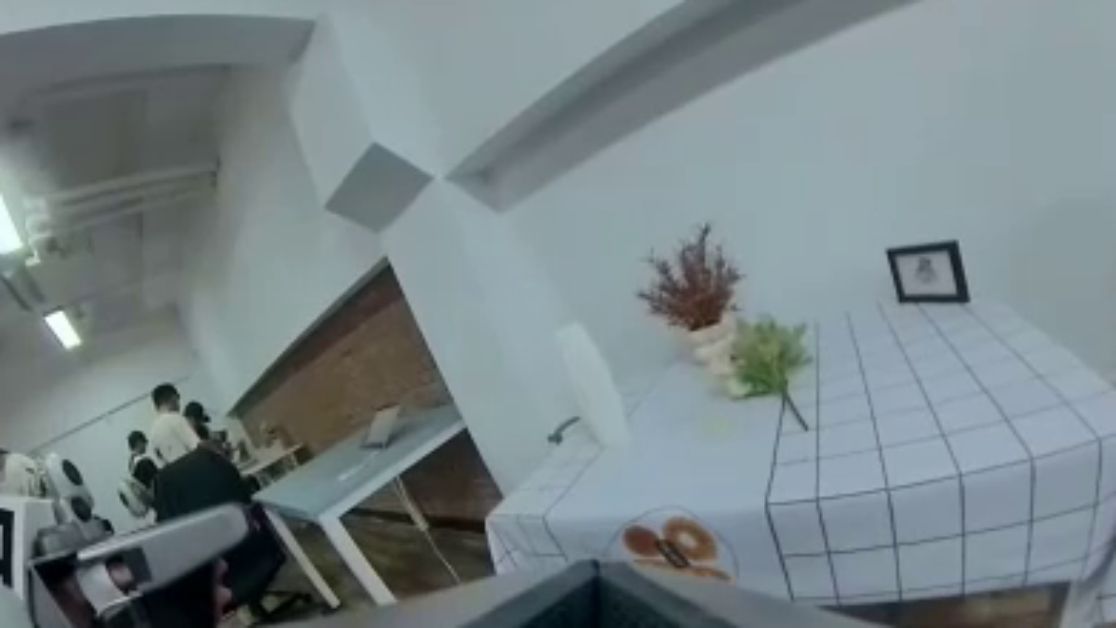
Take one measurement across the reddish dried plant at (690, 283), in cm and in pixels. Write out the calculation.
Actual size ~ 20.0 cm
Edge pixels: (652, 310), (730, 257)
Size in pixels = sqrt((730 - 652)**2 + (310 - 257)**2) = 94 px
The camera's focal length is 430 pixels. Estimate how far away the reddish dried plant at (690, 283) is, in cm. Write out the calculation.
Depth = focal length * actual size / size in pixels = 430 * 20.0 / 94 = 91.5 cm
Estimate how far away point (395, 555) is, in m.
2.382
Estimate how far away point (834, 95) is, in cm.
78.6
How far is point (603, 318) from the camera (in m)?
1.294
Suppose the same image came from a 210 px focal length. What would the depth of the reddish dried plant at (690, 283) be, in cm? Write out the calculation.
Depth = focal length * actual size / size in pixels = 210 * 20.0 / 94 = 44.7 cm
